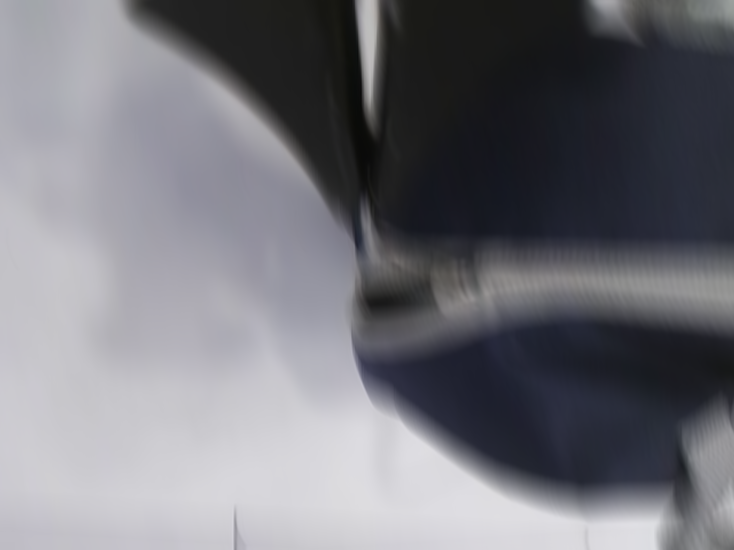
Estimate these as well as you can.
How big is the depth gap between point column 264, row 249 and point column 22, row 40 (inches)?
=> 3.1 in.
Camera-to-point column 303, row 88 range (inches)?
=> 2.9 in.
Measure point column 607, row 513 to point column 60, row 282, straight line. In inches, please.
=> 22.2 in.
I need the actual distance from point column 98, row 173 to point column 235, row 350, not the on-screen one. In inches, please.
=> 5.3 in.
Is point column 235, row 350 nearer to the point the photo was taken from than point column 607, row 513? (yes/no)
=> Yes.
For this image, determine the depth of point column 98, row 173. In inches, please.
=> 11.0 in.
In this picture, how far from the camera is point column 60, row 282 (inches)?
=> 12.2 in.
